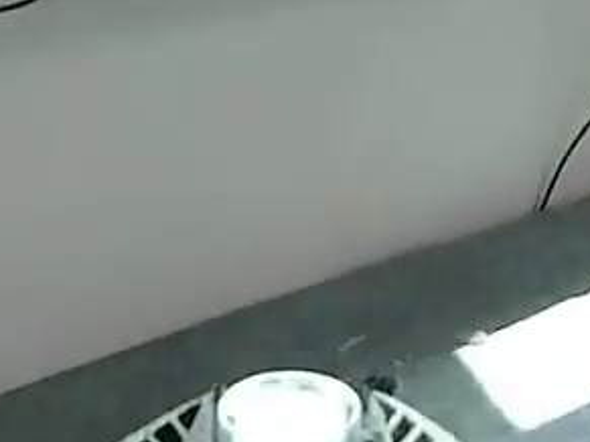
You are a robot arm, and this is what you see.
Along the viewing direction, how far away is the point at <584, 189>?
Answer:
75.5 cm
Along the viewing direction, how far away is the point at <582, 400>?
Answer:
54.7 cm
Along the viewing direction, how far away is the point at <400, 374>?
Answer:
55.5 cm
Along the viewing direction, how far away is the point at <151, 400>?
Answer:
52.2 cm
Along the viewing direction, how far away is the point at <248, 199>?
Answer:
55.5 cm
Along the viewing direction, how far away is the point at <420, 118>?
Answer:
60.6 cm
